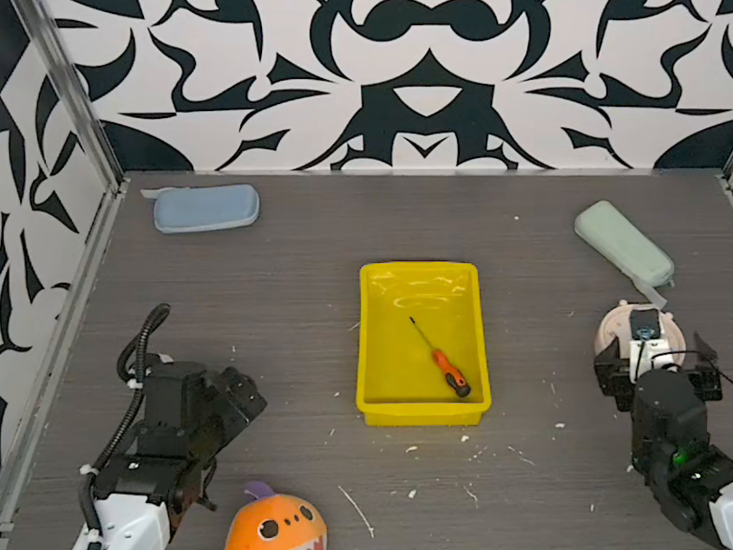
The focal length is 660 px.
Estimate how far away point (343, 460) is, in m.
0.898
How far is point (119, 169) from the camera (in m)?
1.270
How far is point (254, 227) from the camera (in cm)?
115.0
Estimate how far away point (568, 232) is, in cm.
114.8
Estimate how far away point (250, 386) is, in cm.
80.6
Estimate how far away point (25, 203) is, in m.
1.007
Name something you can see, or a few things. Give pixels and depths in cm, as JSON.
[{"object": "orange shark plush toy", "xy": [275, 546], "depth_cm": 74.1}]
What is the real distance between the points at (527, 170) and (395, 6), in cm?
43.0
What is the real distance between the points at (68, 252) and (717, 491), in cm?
107.8
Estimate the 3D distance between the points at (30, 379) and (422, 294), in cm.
62.9
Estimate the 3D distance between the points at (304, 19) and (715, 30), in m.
0.661
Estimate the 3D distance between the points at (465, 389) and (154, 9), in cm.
75.3
